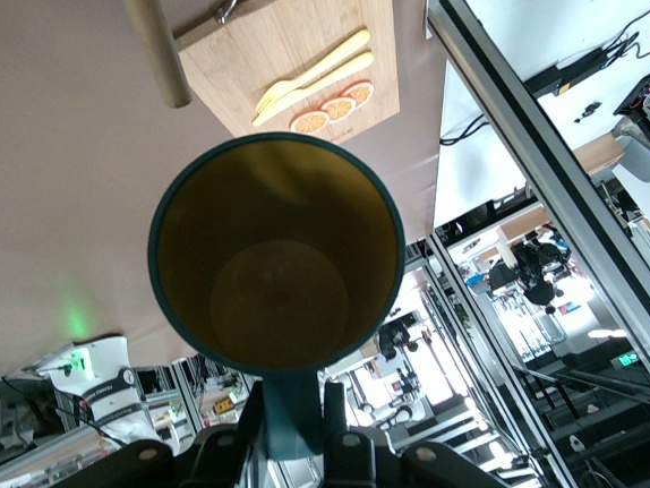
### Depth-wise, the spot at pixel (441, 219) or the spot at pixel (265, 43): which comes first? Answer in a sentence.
Looking at the spot at pixel (441, 219) and the spot at pixel (265, 43), the camera sits closer to the spot at pixel (265, 43).

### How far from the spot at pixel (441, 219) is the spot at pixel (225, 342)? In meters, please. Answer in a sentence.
In the real scene, the spot at pixel (225, 342) and the spot at pixel (441, 219) are separated by 1.469 m, point to point.

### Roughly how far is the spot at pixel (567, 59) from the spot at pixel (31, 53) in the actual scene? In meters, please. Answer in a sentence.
Measured point to point, the spot at pixel (567, 59) and the spot at pixel (31, 53) are 0.902 m apart.

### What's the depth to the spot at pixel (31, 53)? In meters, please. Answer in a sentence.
Measured from the camera, the spot at pixel (31, 53) is 0.380 m away.

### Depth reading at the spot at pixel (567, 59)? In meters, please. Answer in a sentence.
The z-distance from the camera to the spot at pixel (567, 59) is 0.868 m.

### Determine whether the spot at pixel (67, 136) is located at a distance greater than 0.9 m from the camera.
no

